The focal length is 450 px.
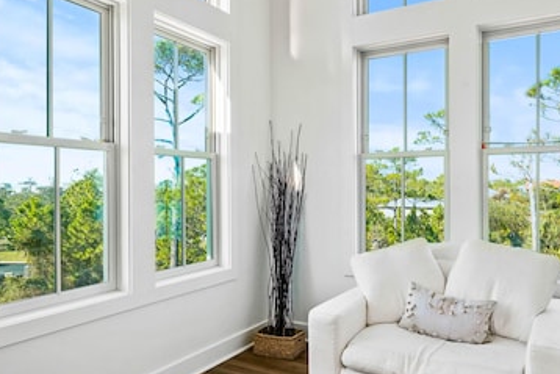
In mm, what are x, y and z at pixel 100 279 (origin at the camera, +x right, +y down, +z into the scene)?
(-1011, 522, 2656)

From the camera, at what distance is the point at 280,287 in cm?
352

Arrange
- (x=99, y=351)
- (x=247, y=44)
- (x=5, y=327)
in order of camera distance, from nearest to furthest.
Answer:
(x=5, y=327) → (x=99, y=351) → (x=247, y=44)

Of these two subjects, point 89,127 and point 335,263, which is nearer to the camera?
point 89,127

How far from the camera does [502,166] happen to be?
117 inches

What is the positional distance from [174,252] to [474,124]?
2204 mm

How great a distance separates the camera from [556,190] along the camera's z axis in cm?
281

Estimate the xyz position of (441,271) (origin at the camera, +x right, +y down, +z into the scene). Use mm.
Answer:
(1033, 533, 2816)

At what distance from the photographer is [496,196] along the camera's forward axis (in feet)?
9.81

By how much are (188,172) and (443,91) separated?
1917 millimetres

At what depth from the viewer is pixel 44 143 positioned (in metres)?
2.33

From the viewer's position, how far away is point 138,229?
2698 mm

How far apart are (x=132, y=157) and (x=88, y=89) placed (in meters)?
0.44

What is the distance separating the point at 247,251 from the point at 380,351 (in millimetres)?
1591

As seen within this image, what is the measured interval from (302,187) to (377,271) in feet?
3.77

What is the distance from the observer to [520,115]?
2.91 m

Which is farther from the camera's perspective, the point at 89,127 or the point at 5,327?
the point at 89,127

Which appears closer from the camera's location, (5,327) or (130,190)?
(5,327)

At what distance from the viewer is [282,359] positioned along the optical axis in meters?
3.30

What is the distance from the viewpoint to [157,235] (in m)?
2.98

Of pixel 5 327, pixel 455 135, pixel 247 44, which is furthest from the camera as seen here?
pixel 247 44

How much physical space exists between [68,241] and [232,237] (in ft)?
4.04

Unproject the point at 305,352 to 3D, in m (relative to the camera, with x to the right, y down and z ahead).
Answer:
(0.20, 1.23, 3.40)
